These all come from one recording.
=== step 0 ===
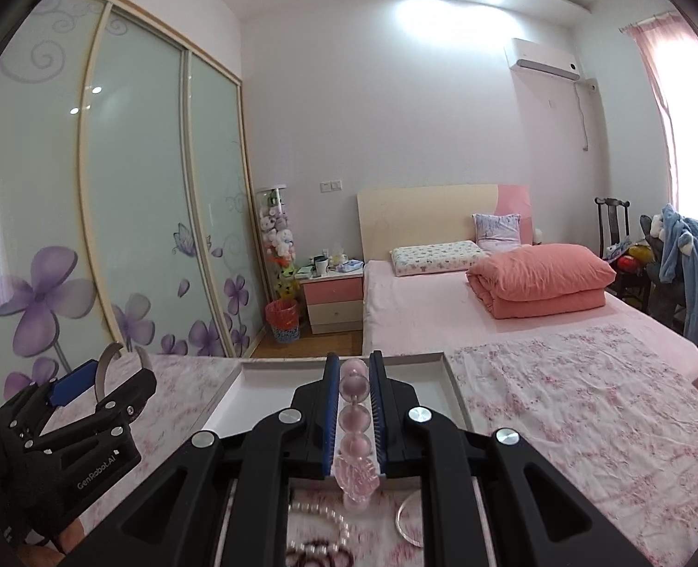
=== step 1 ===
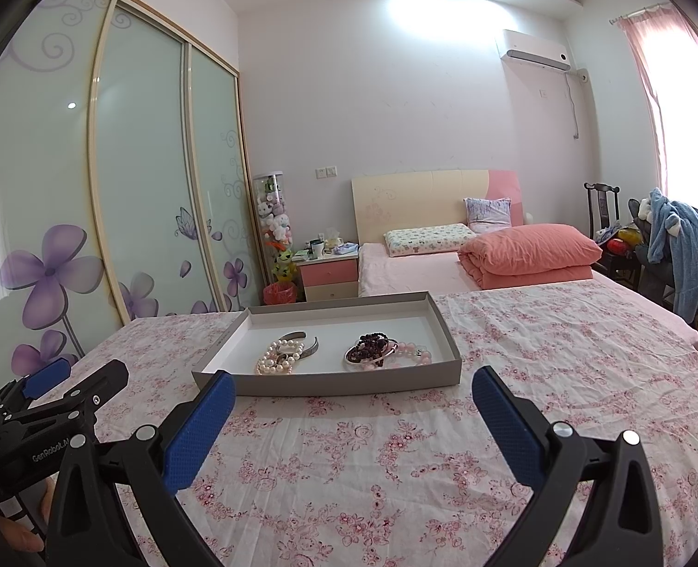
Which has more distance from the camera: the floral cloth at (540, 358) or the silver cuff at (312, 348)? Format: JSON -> {"estimate": "silver cuff"}
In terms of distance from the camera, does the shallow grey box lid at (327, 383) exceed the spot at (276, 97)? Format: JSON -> {"estimate": false}
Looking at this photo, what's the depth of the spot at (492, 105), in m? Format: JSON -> {"estimate_m": 1.97}
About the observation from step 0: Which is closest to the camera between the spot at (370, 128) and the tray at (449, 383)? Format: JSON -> {"estimate": "tray at (449, 383)"}
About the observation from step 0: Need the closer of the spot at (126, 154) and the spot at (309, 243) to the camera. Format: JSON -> {"estimate": "spot at (126, 154)"}
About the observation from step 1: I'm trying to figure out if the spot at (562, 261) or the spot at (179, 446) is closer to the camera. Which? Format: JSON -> {"estimate": "spot at (179, 446)"}
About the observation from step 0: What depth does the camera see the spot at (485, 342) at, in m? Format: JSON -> {"estimate_m": 1.00}
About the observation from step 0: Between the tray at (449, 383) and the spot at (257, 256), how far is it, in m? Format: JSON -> {"estimate_m": 2.22}
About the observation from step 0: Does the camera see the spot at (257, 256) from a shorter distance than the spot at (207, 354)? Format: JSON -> {"estimate": false}
